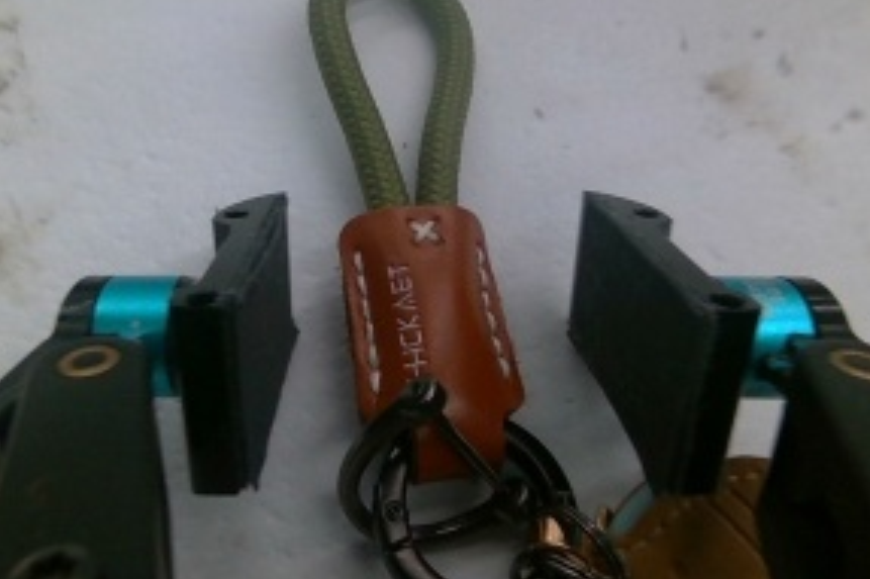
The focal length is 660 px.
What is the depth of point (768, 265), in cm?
11.5
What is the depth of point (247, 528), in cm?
9.4
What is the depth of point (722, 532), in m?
0.076
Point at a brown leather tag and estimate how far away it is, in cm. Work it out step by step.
Pixel: (422, 298)
Edge pixels: (354, 347), (504, 329)
Apparent size = sqrt((504 - 354)**2 + (347 - 329)**2) = 151 px
Actual size ~ 2.2 cm
Depth = focal length * actual size / apparent size = 660 * 2.2 / 151 = 9.6 cm
